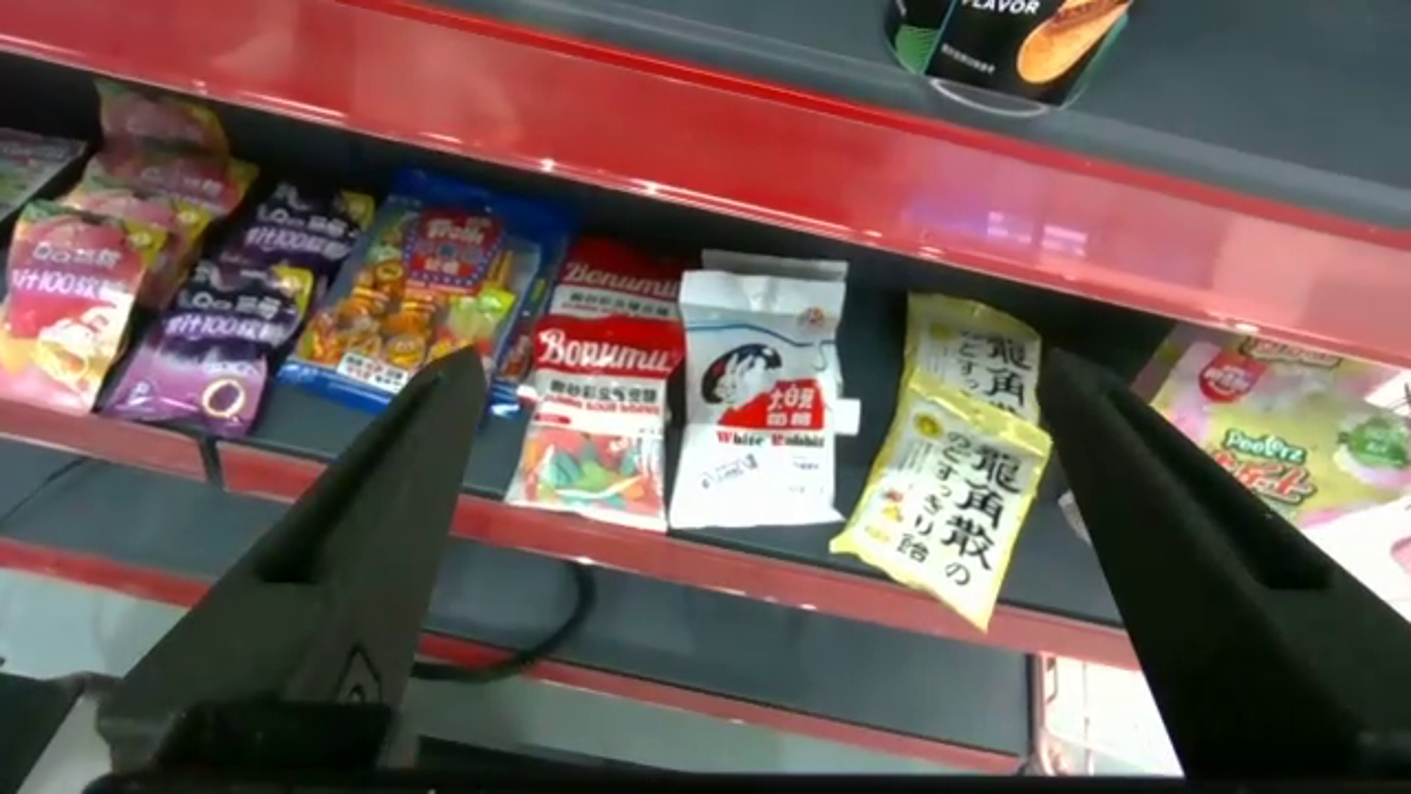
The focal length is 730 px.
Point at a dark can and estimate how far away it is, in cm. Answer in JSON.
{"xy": [1017, 47], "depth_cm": 20.0}
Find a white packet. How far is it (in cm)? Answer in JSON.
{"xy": [757, 466], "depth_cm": 58.5}
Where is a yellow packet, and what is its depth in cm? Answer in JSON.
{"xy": [933, 528], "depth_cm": 58.6}
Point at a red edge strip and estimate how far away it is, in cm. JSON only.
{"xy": [272, 475], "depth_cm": 57.5}
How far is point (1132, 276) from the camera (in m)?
0.24
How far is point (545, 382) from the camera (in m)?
0.59
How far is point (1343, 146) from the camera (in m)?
0.23
